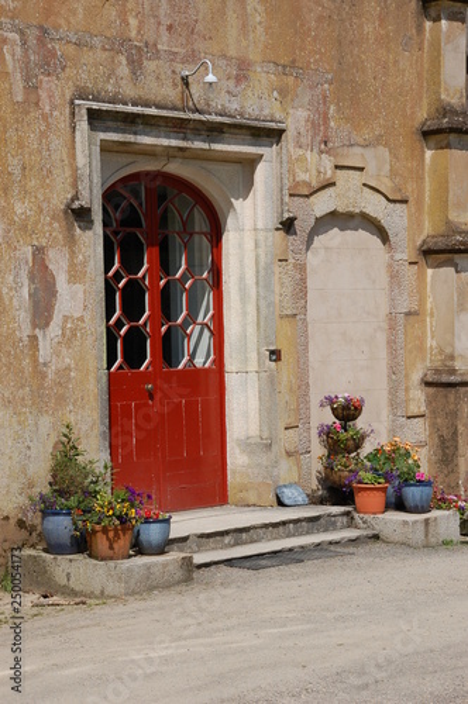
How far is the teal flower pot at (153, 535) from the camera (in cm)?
879.7
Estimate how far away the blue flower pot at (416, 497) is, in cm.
1067.2
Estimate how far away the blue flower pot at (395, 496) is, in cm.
1093.8
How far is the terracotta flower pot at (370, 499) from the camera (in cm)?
1064.8
